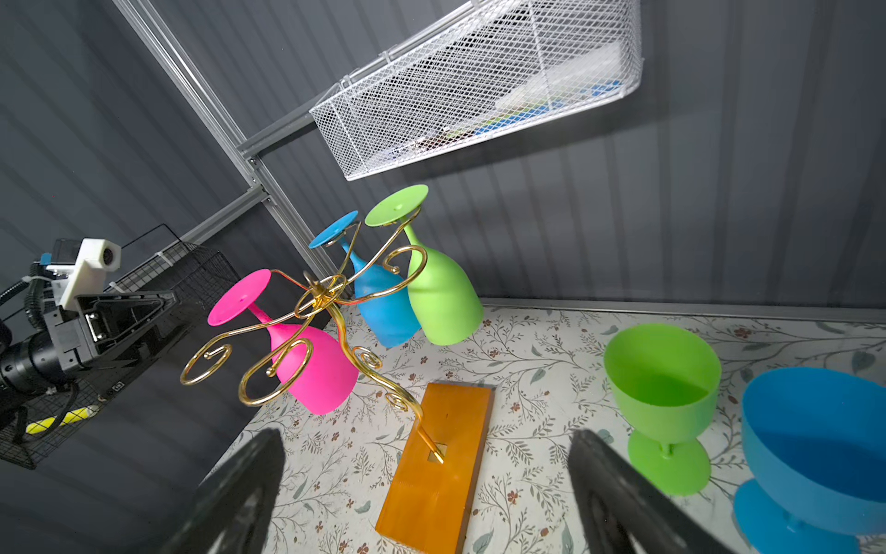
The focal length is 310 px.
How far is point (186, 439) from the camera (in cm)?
69.0
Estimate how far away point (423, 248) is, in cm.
34.9
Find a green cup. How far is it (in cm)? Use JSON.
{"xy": [662, 366], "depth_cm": 31.1}
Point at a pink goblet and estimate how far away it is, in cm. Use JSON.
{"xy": [321, 389], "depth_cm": 37.6}
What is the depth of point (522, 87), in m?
0.33
